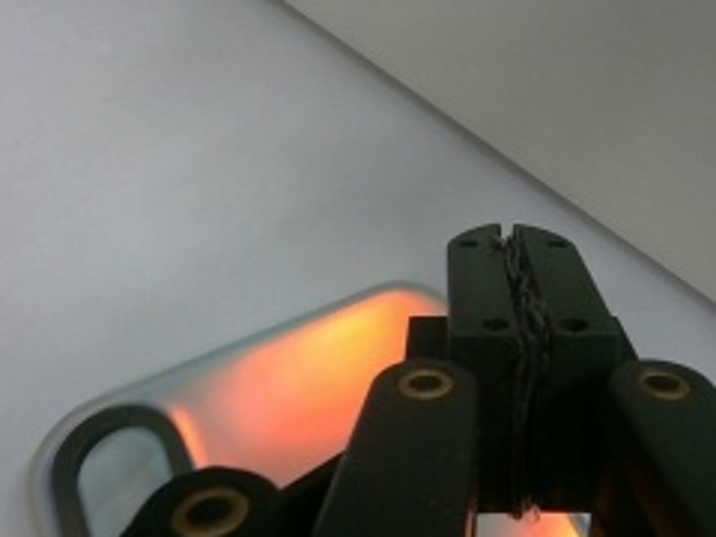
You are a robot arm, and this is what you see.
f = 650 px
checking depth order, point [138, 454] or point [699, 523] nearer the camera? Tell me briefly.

Should be point [699, 523].

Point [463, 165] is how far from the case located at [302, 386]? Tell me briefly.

My estimate is 6.3 centimetres.

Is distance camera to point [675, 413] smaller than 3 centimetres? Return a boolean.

False

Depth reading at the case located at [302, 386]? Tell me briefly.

Roughly 11.9 centimetres from the viewpoint.

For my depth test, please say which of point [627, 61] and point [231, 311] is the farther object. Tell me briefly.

Point [231, 311] is the more distant one.

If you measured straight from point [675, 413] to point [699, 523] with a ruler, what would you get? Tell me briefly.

The distance is about 1.5 centimetres.

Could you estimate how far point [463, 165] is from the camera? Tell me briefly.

Depth: 14.7 centimetres.

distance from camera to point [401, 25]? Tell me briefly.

Maybe 13.8 centimetres.

